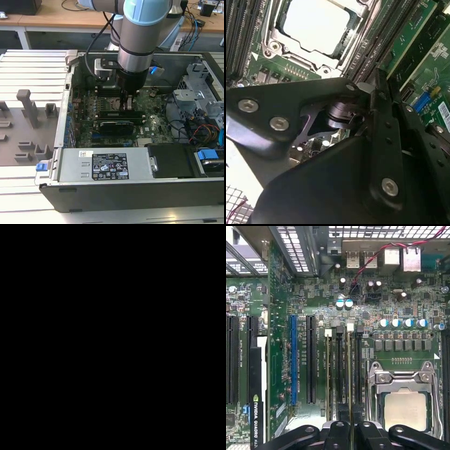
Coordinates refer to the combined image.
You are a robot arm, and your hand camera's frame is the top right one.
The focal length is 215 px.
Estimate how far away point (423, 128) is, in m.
0.12
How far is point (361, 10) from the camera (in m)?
0.16
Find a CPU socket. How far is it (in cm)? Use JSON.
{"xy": [316, 19], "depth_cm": 16.1}
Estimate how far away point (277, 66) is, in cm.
19.2
